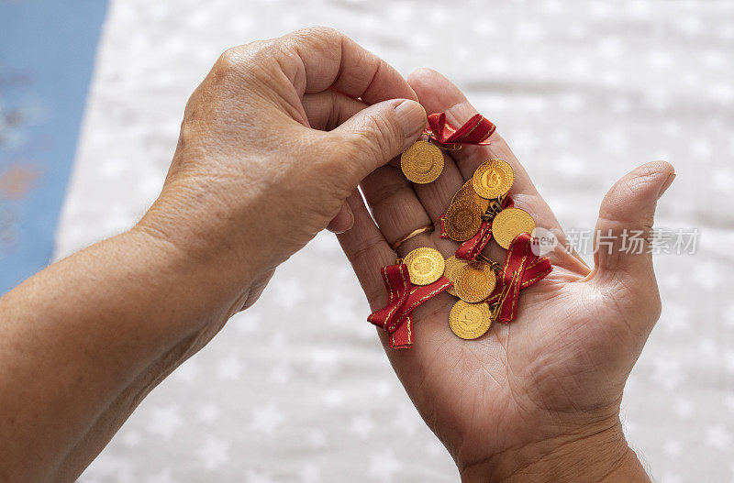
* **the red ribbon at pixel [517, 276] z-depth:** 39.4 cm.
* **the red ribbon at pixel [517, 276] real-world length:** 3.7 cm.
